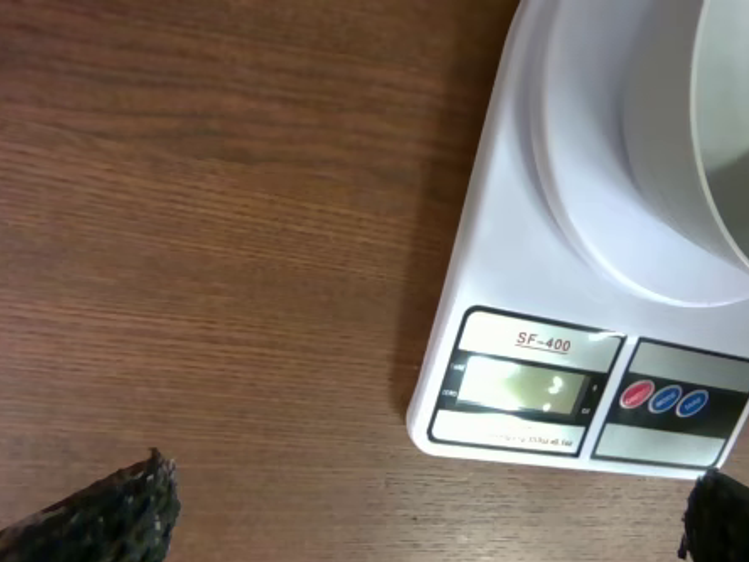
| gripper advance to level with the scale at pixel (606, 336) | 11.3 cm. |
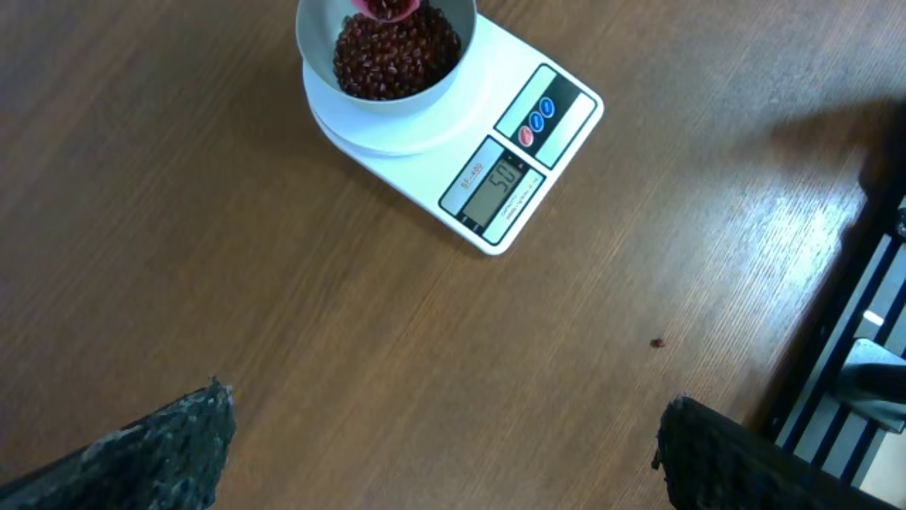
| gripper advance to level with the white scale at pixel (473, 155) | 27.7 cm. |
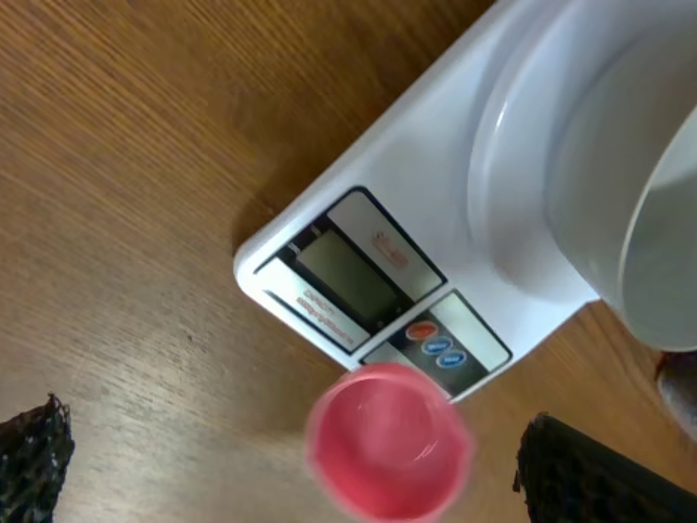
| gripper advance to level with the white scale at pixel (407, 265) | 11.0 cm. |
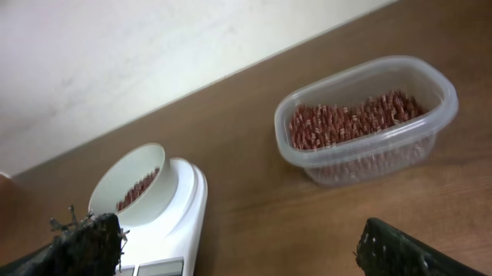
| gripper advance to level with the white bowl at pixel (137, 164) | 25.4 cm. |
